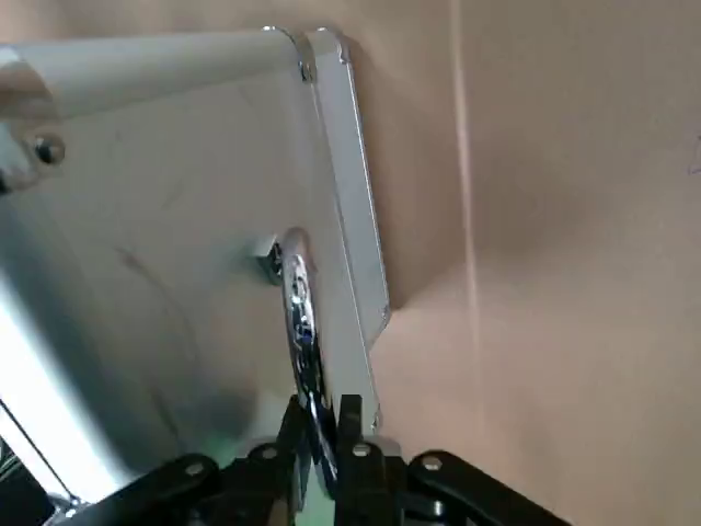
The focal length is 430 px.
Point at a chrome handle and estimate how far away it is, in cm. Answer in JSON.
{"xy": [298, 269], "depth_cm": 14.0}
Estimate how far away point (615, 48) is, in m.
0.233
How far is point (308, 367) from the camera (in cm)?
13.7
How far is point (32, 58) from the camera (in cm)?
10.2
